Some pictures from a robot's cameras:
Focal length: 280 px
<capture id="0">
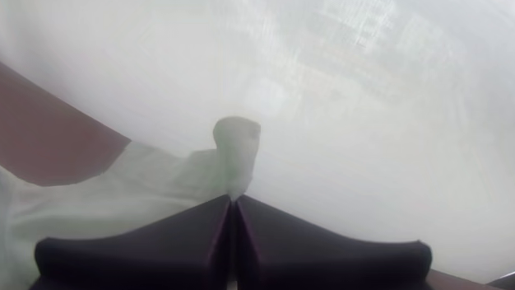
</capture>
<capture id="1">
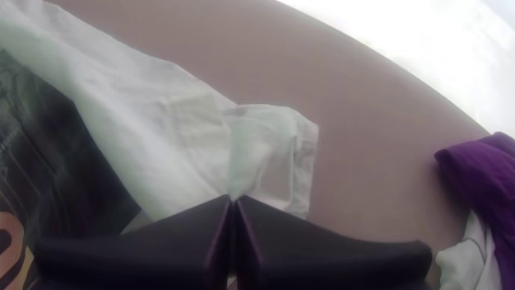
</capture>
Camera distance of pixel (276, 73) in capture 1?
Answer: 315 millimetres
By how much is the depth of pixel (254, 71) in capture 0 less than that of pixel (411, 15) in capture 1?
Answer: 114 millimetres
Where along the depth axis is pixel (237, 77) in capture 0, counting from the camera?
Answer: 318 millimetres
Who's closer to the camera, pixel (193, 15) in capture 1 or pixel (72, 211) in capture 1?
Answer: pixel (72, 211) in capture 1
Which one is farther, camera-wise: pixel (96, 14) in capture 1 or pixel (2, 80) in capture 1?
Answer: pixel (96, 14) in capture 1
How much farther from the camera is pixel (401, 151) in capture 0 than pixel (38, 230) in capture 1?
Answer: 128 millimetres
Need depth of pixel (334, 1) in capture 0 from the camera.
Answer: 268 millimetres
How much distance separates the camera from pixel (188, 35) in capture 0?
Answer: 326 millimetres
